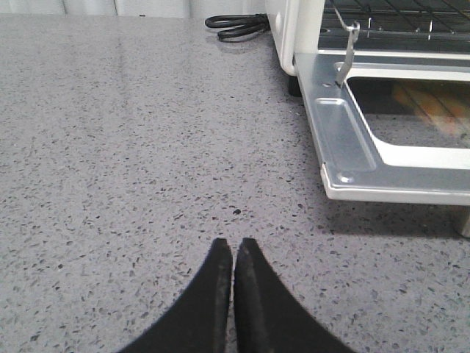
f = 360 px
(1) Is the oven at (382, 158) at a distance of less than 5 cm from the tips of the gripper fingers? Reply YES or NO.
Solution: NO
